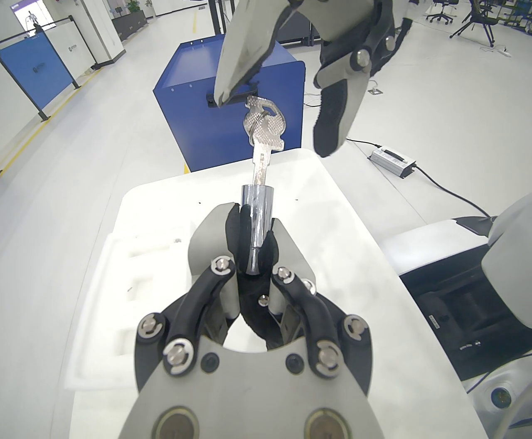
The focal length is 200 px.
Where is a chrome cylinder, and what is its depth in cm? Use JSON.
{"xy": [257, 197], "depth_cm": 11.0}
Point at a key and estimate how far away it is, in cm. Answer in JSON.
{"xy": [264, 127], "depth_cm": 12.4}
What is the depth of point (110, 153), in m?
1.948
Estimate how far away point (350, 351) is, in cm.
6.4
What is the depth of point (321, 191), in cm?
50.1
